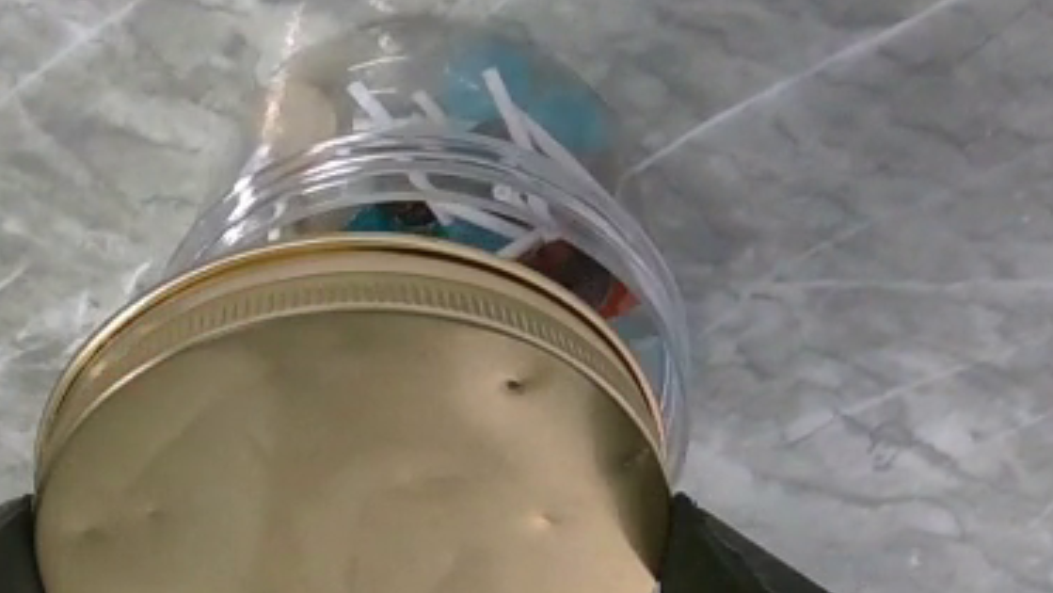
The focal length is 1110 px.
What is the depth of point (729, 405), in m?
0.235
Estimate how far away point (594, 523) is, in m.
0.138
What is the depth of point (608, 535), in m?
0.139
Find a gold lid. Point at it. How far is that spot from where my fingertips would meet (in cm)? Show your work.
Where the fingertips would meet: at (351, 527), depth ≈ 14.9 cm
Gold lid: at (354, 495), depth ≈ 13.4 cm
Ahead = object depth − fingertip depth = 13.4 − 14.9 = -1.5 cm
Right of the fingertips ≈ 0.1 cm
Down from the fingertips ≈ -0.6 cm
Distance = √(ahead² + right² + down²) = √((-1.5)² + 0.1² + (-0.6)²) = 1.6 cm
